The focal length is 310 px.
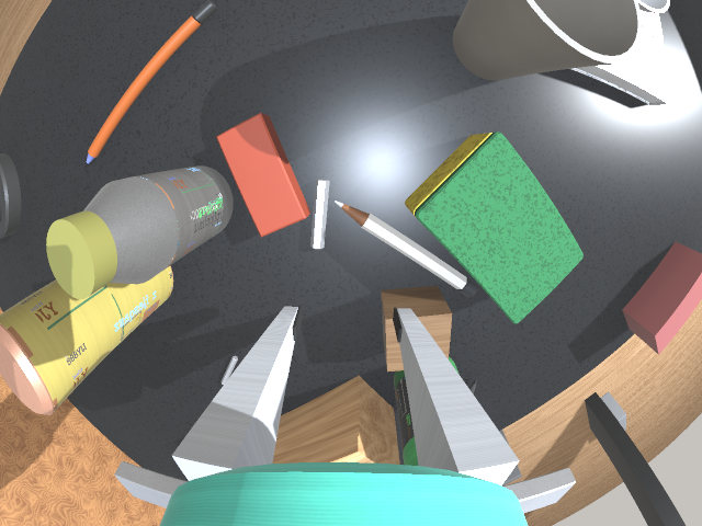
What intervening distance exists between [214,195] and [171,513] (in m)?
0.152

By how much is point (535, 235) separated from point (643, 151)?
0.153 metres

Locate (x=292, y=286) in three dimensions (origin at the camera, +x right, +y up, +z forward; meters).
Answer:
(-0.038, -0.015, 0.199)

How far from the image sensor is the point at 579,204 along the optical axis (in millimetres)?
173

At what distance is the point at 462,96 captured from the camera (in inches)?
6.09

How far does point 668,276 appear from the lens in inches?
6.70

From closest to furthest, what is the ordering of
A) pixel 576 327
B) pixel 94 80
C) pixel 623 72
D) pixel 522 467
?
pixel 623 72
pixel 94 80
pixel 576 327
pixel 522 467

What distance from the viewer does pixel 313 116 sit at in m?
0.162

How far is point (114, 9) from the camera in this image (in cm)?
12.6

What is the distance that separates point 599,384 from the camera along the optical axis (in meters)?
1.337

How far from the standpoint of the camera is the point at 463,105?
15.7 centimetres

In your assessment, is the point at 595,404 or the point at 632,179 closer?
the point at 632,179

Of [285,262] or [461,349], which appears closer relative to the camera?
[285,262]

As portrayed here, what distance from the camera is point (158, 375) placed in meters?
0.235

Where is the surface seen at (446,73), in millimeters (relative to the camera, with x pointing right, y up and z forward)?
(56, 110, 150)

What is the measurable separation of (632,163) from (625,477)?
204.0cm

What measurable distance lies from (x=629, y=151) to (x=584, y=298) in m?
0.123
